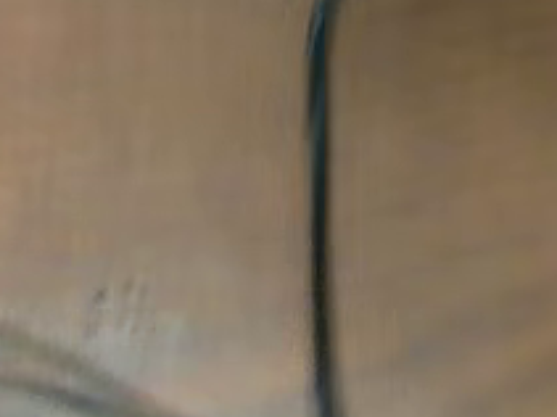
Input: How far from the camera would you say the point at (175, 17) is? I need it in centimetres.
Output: I'd say 24.4 centimetres.
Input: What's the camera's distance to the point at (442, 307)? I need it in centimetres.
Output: 23.1 centimetres or so.
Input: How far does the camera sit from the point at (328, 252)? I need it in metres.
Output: Somewhere near 0.235 metres.
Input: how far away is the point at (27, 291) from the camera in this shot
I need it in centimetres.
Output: 24.6 centimetres from the camera.
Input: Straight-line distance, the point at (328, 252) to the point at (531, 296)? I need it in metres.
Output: About 0.057 metres, straight-line.
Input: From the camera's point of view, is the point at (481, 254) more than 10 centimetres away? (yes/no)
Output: yes
